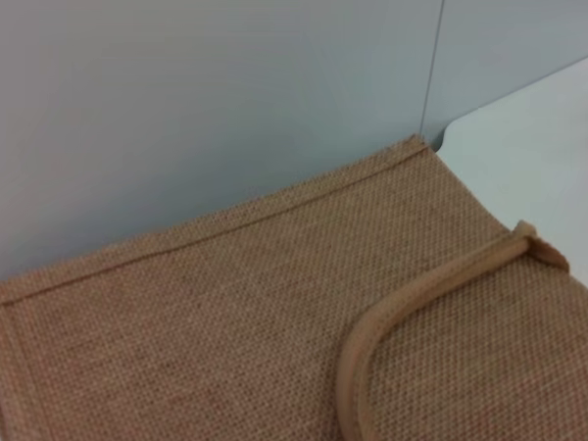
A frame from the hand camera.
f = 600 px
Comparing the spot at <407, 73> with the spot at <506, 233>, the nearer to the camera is the spot at <506, 233>.
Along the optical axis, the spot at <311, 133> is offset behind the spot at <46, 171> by 10.4cm.
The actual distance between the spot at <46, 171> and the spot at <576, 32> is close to 47.7cm.
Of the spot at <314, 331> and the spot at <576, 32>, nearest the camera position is the spot at <314, 331>.
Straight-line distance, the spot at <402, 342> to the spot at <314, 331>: 3.7cm.
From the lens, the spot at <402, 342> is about 25.2cm away.
